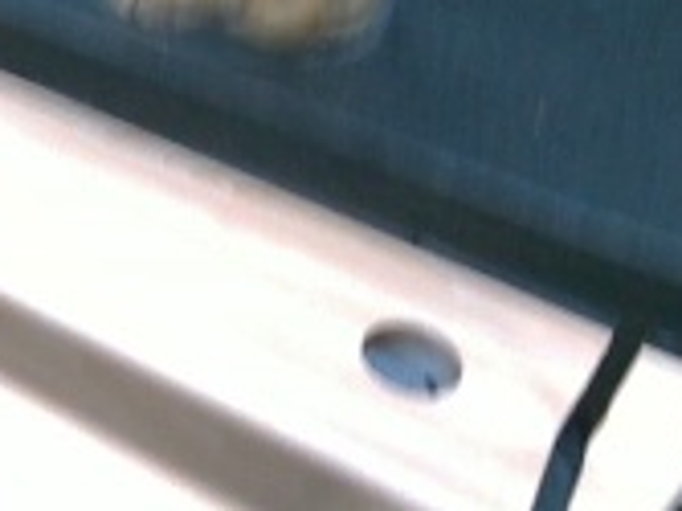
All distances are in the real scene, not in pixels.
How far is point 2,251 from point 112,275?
0.190ft

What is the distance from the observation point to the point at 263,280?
0.464 meters

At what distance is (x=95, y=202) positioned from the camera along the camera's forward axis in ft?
1.585

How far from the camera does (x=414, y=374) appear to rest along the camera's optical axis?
0.436 m

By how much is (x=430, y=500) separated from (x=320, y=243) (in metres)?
0.172

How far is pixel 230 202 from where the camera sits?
513 mm

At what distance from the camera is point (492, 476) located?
397mm

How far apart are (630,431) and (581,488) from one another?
5.1cm

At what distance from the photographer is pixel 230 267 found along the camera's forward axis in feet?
1.528

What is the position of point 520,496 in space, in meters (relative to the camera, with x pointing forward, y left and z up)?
(0.391, -0.075, -0.103)

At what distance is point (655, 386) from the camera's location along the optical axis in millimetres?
473

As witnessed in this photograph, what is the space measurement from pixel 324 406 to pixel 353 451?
0.027m

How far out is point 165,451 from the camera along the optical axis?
14.26 inches

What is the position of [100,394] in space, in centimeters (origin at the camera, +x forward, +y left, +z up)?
(37.6, 10.5, -6.1)

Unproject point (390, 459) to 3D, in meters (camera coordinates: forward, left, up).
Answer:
(0.389, -0.020, -0.088)

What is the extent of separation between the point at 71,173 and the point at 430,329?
0.723 feet

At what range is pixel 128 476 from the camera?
34.8 centimetres
